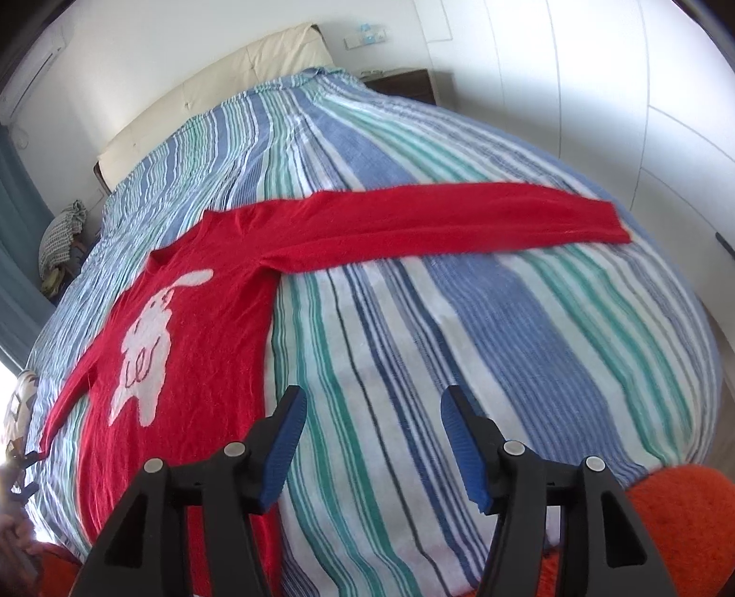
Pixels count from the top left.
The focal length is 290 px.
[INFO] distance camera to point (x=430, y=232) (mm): 240
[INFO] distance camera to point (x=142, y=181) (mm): 1164
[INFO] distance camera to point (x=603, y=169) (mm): 715
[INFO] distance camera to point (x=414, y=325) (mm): 201
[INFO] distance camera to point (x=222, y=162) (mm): 896
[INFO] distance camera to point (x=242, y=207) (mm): 405
